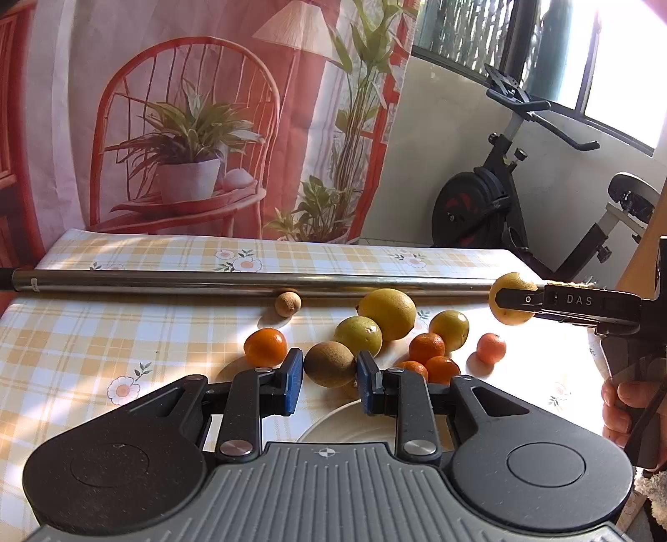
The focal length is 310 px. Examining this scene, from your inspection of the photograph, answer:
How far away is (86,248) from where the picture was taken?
35.6cm

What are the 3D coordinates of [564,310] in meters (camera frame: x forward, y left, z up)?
(0.182, -0.175, -0.021)

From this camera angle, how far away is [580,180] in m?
0.909

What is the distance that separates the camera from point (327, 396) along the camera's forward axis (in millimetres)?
261

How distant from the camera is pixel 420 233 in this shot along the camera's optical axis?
5.363ft

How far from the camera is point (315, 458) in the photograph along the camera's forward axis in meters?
0.058

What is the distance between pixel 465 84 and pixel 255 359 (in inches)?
62.87

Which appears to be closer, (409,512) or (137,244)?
(409,512)

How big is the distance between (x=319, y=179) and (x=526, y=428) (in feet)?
2.834

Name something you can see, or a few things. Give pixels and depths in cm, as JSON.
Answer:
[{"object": "white plate", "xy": [354, 421], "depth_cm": 22.0}, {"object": "whole tablecloth", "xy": [83, 342], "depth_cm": 23.5}, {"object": "brown fruit", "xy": [329, 364], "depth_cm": 14.4}]

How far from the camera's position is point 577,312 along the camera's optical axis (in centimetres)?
17.3

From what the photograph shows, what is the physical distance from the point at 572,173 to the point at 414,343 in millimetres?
1238

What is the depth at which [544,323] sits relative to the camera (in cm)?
42.1

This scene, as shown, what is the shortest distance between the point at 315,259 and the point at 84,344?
32.4cm

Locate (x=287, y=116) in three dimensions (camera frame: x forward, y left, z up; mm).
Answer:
(652, 93, 384)

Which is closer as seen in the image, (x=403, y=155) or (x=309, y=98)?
(x=309, y=98)

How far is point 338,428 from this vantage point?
8.36 inches

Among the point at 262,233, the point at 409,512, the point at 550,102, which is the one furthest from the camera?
the point at 550,102
